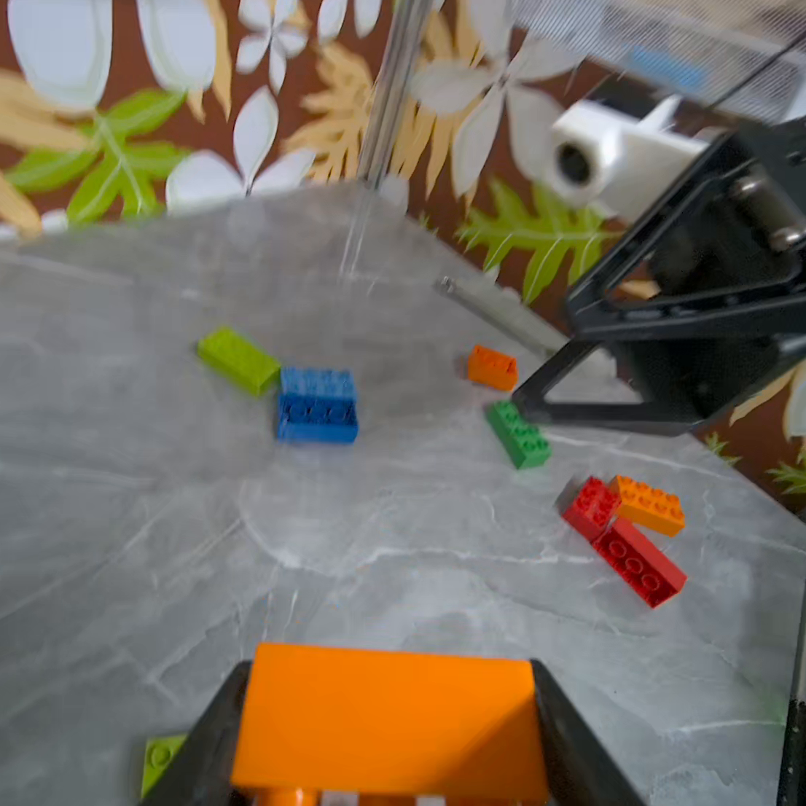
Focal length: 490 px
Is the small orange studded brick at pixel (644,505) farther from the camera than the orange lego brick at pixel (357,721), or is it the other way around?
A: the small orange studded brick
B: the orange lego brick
A
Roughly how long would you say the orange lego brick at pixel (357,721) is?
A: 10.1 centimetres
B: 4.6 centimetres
B
